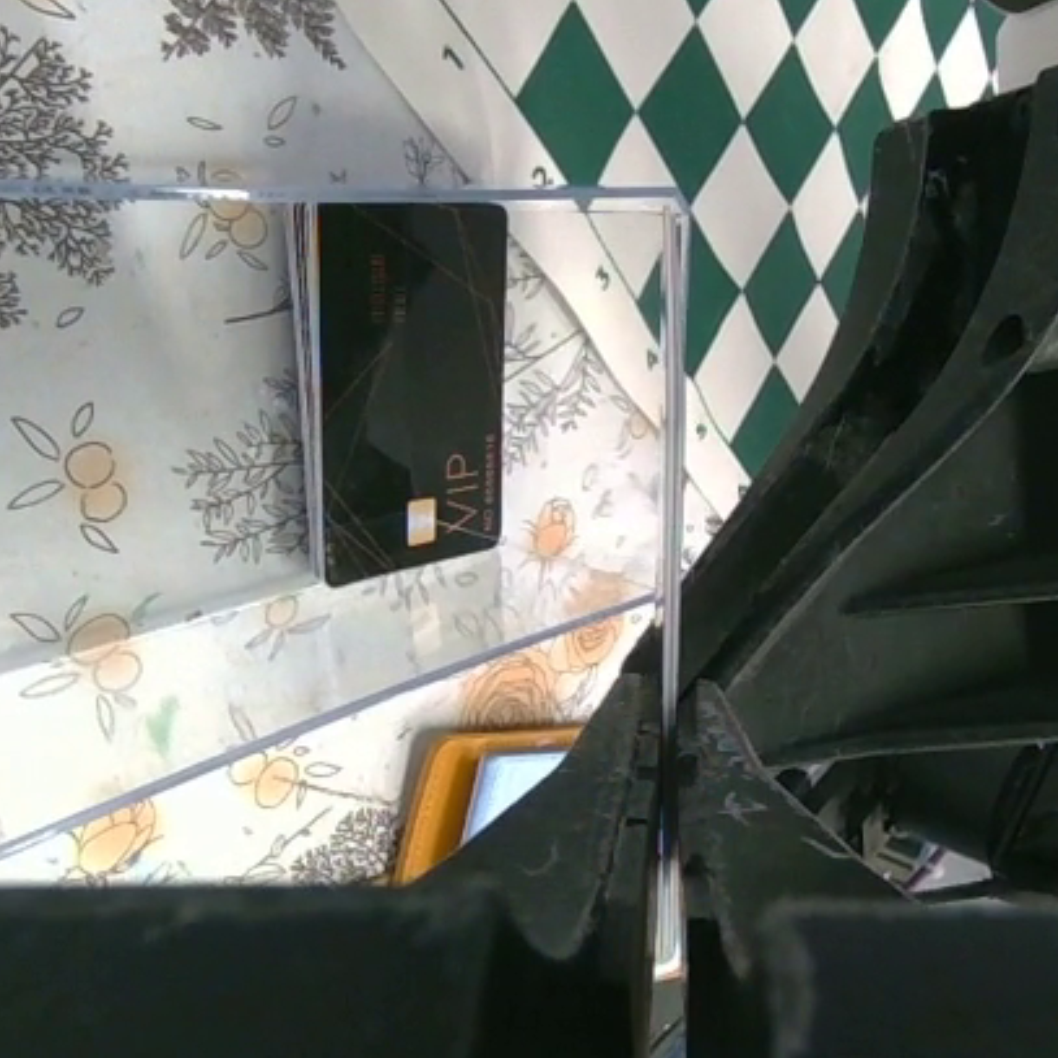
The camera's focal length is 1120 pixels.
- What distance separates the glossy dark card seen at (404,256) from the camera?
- Looks like 0.247 m.
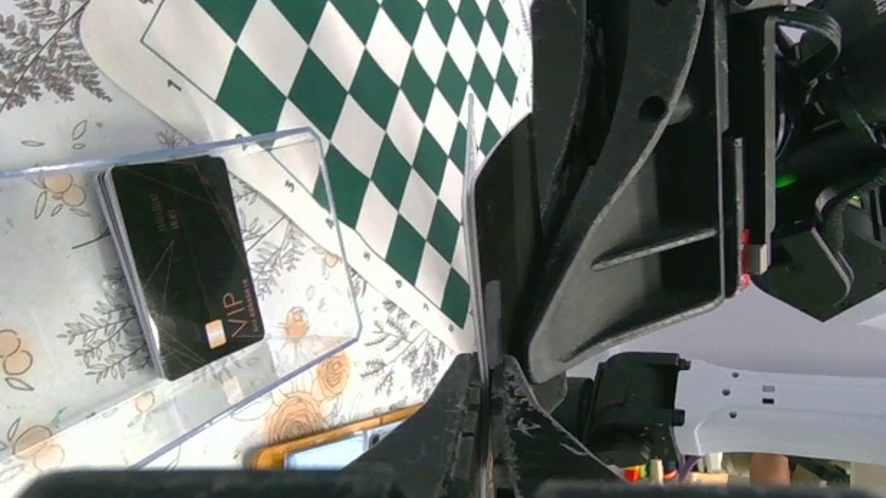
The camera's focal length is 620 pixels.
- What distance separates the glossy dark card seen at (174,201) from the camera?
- Looks like 0.250 m.
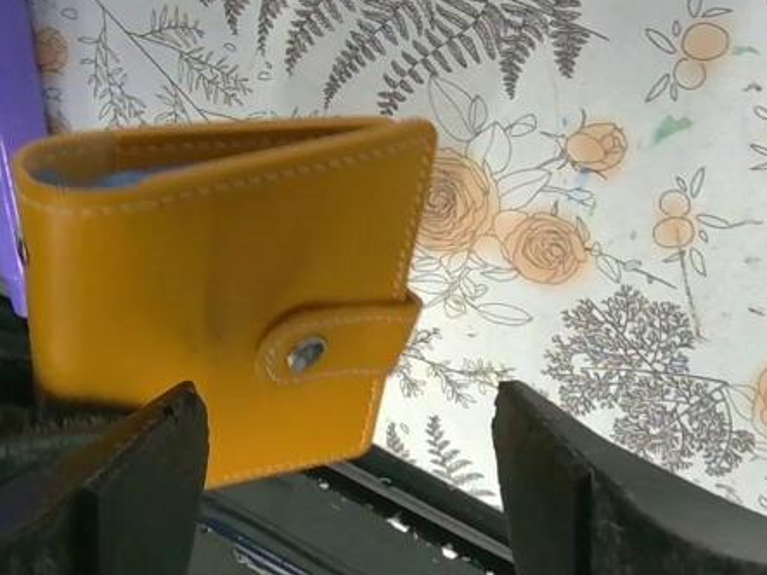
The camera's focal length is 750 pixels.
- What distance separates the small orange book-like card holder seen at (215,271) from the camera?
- Looks like 0.139 m.
